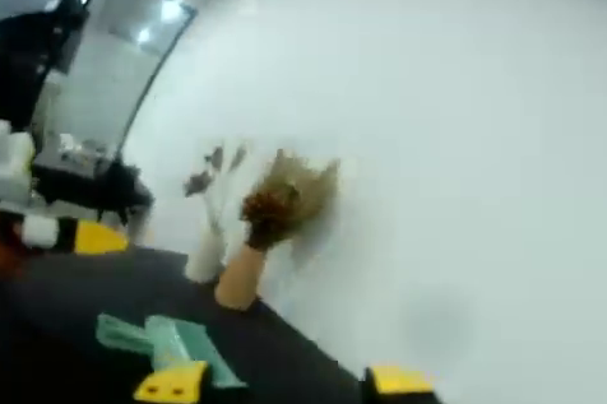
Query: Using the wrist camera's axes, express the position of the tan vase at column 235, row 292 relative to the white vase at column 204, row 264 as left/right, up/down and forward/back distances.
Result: right by 83 millimetres; down by 53 millimetres; back by 55 millimetres
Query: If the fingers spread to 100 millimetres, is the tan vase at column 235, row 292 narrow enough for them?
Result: yes
